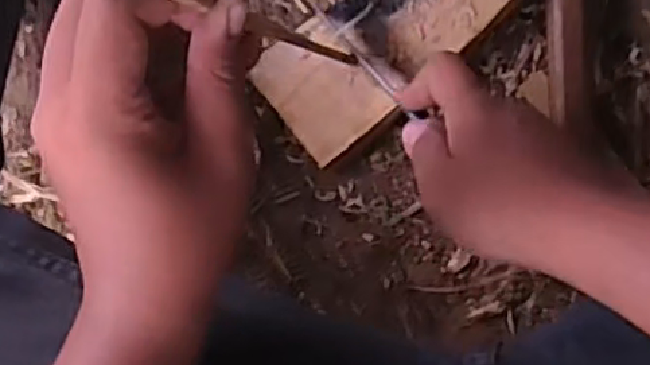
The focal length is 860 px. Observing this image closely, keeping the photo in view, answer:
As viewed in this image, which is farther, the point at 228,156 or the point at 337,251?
the point at 337,251

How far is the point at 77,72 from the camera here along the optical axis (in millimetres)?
298

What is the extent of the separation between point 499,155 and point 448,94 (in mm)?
51

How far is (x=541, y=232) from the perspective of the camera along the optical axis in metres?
0.37

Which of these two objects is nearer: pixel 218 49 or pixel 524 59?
pixel 218 49

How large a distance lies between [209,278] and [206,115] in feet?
0.20

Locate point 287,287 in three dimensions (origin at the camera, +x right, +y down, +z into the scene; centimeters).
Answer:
(-2.4, 6.8, 55.5)

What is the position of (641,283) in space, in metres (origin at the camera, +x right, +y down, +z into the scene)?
(0.127, 0.041, 0.340)

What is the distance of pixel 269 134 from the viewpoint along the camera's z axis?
0.57 m

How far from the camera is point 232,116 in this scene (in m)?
0.32

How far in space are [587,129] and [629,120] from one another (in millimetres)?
35

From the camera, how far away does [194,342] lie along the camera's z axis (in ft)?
1.08

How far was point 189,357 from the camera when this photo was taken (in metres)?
0.33

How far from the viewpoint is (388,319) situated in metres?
0.55

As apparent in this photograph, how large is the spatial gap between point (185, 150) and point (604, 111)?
1.041ft

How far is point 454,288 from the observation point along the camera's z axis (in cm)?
54.2

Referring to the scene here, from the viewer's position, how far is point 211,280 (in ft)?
1.07

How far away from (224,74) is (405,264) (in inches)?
10.18

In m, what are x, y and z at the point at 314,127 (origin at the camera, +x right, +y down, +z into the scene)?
(-0.007, -0.035, 0.552)

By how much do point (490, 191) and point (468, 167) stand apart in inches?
0.76

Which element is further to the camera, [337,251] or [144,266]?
[337,251]
